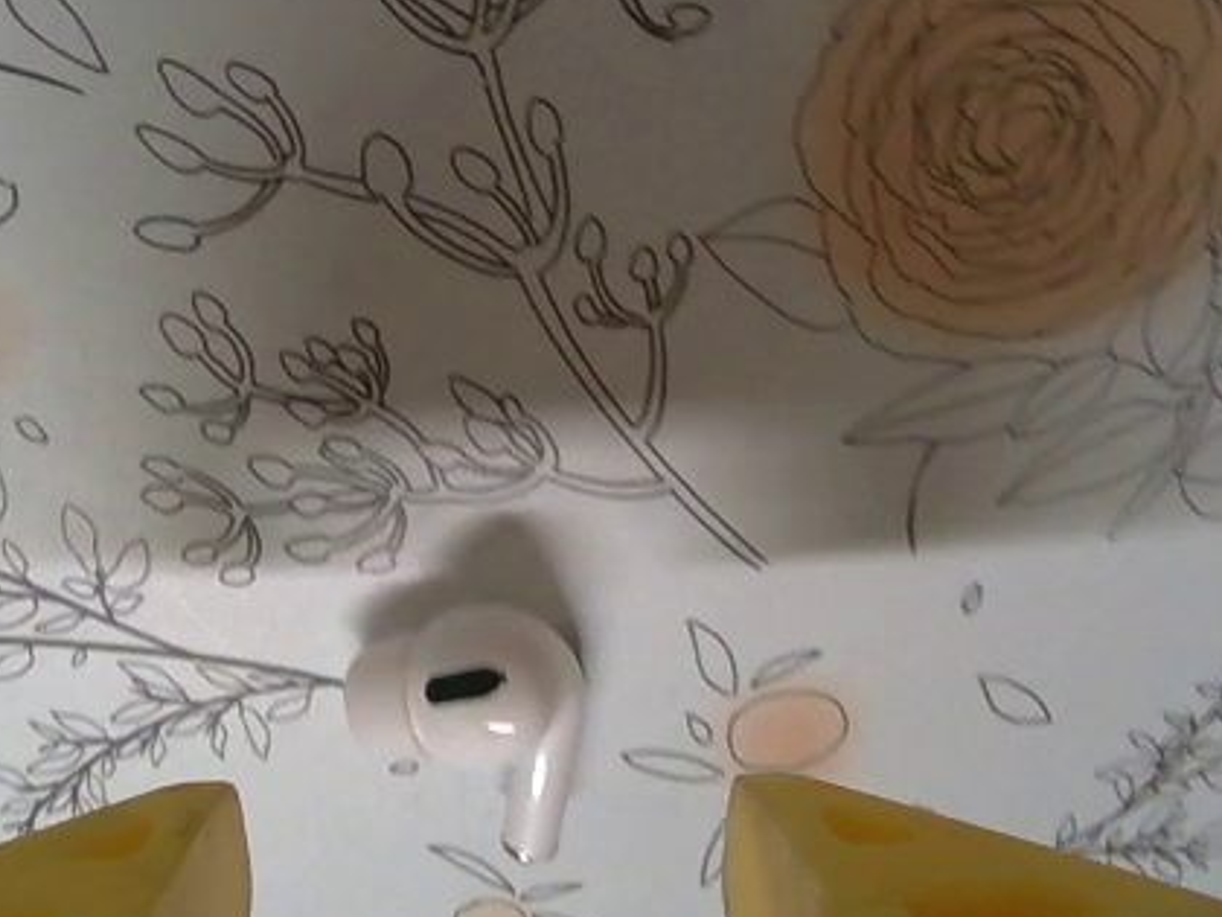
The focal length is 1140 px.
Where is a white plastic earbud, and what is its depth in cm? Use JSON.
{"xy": [481, 688], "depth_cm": 10.7}
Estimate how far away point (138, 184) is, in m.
0.097
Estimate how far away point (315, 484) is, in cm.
10.9
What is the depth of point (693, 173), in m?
0.097
